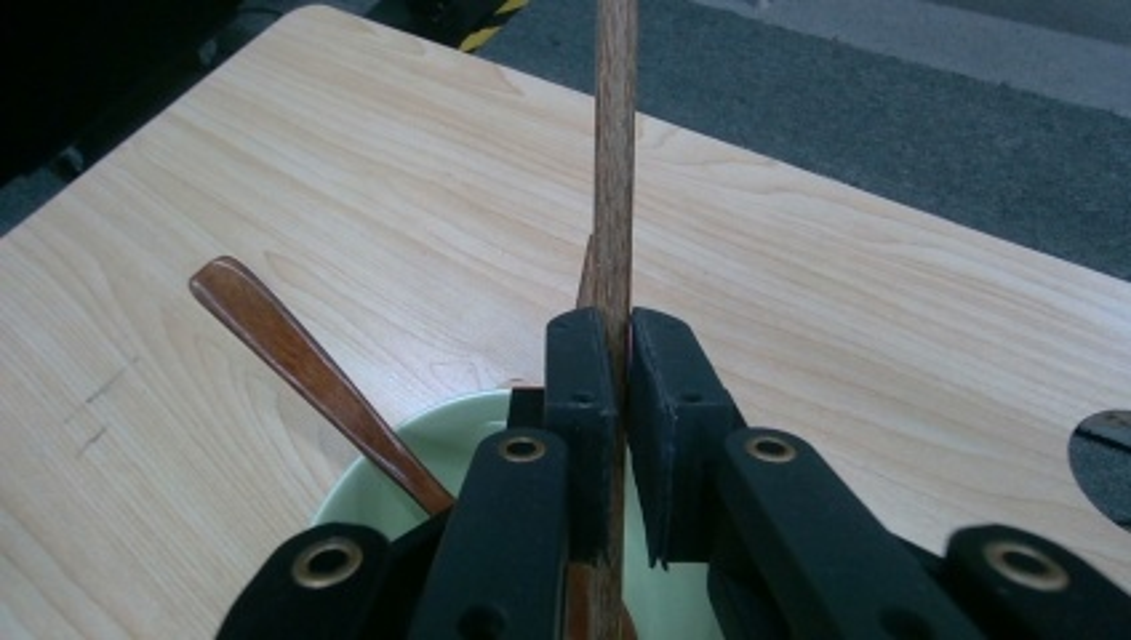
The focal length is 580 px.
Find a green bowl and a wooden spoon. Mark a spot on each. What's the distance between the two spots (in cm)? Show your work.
Green bowl: pixel (366, 500), depth ≈ 18.2 cm
Wooden spoon: pixel (225, 286), depth ≈ 16.5 cm
Gap in the image plane ≈ 7.5 cm
Depth gap = 18.2 − 16.5 = 1.7 cm
Total distance = √(gap in the image plane² + depth gap²) = √(7.5² + 1.7²) = 7.7 cm
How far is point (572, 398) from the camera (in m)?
0.079
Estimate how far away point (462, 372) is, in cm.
26.4
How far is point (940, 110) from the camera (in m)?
1.083
